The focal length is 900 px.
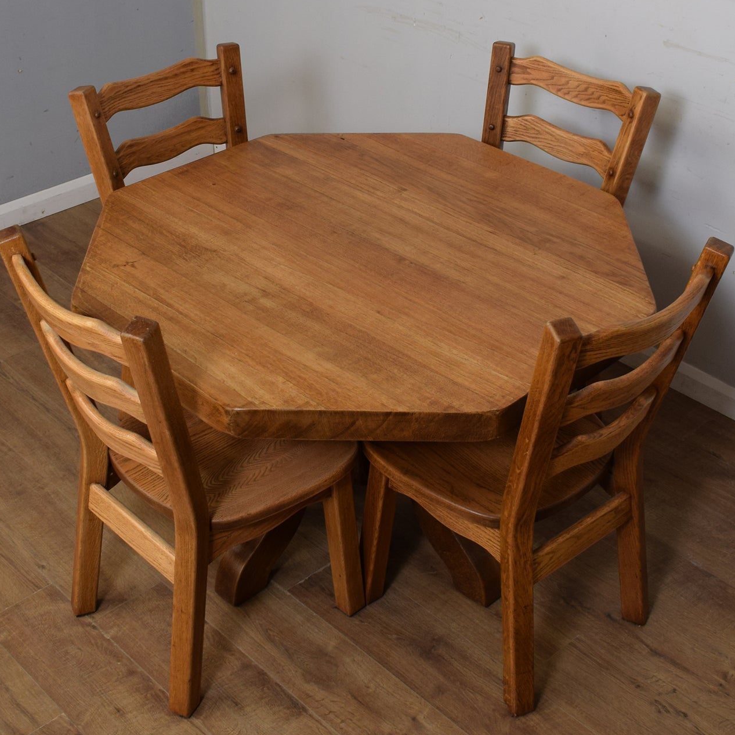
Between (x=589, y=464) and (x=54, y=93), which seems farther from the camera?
(x=54, y=93)

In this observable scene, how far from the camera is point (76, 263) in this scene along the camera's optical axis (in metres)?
2.96

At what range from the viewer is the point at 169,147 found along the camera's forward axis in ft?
7.04

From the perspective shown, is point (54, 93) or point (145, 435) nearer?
point (145, 435)

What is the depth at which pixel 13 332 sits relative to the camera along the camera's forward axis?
8.76 ft

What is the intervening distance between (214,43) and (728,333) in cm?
220

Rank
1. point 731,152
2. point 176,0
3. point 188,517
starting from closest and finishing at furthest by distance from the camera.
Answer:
point 188,517, point 731,152, point 176,0

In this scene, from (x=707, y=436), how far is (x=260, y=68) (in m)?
2.04

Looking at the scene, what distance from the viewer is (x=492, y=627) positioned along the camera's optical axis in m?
1.89

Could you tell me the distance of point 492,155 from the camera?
2.13 metres

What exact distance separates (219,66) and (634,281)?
1131mm

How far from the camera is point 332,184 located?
1971 millimetres

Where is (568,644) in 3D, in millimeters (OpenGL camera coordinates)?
(418, -576, -1872)

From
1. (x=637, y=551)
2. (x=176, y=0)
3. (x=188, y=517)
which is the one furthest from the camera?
(x=176, y=0)

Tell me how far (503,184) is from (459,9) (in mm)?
879

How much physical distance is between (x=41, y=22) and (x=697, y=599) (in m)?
2.63

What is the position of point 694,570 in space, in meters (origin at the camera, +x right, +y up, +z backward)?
(0.74, -0.46, -2.05)

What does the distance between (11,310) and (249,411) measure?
5.60 feet

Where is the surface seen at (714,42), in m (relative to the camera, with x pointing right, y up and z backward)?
(0.83, 0.78, -2.14)

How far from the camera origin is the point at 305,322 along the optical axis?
1.54 metres

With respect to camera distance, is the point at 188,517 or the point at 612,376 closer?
the point at 188,517

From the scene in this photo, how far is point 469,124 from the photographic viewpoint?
273cm

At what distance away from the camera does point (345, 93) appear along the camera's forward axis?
3.06 m
